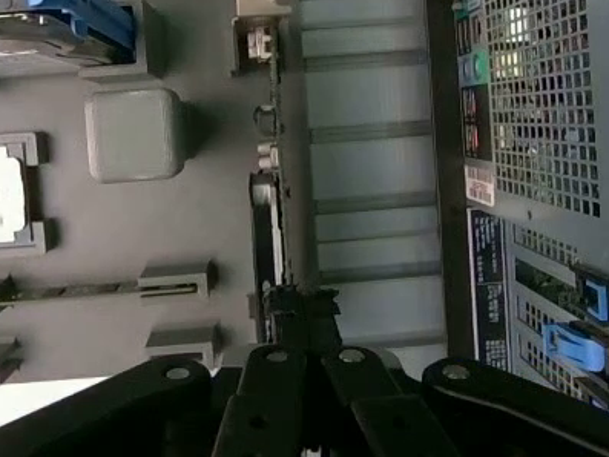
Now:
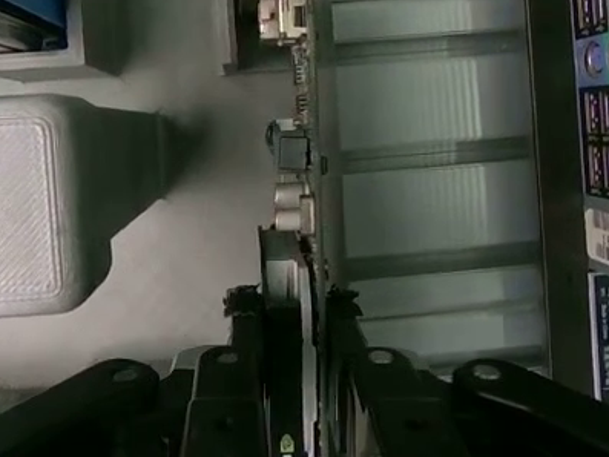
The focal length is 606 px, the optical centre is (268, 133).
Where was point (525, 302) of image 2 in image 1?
[427, 231]
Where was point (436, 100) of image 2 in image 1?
[371, 95]
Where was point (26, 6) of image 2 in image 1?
[119, 40]
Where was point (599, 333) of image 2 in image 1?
[474, 248]
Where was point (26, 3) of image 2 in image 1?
[119, 38]
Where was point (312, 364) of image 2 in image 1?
[279, 236]
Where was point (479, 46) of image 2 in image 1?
[399, 59]
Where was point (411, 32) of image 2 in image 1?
[355, 51]
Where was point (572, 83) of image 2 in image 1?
[457, 84]
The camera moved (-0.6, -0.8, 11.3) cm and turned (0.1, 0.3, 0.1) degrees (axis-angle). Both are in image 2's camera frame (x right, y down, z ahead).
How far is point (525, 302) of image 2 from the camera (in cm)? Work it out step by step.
Match in image 1: (427, 231)
Lens distortion: small
With the camera's turn undone = (427, 231) rotated by (-0.1, -0.3, -0.1) degrees = (424, 232)
Parallax in x = 424 - 525 = -101 px
Pixels from centre = 424 - 268 = 156 px
Depth = (focal length * move right - pixels from centre * move ahead) / parallax = (606 * (-0.6) - 156 * 11.3) / (-101) = (-363.6 - 1762.8) / (-101) = -2126.4 / (-101) = 21.1 cm
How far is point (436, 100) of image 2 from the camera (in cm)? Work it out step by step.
Match in image 1: (371, 95)
Lens distortion: small
With the camera's turn undone = (371, 95) rotated by (-0.1, -0.3, -0.1) degrees = (368, 96)
Parallax in x = 368 - 436 = -68 px
Pixels from centre = 368 - 268 = 100 px
Depth = (focal length * move right - pixels from centre * move ahead) / parallax = (606 * (-0.6) - 100 * 11.3) / (-68) = (-363.6 - 1130) / (-68) = -1493.6 / (-68) = 22.0 cm
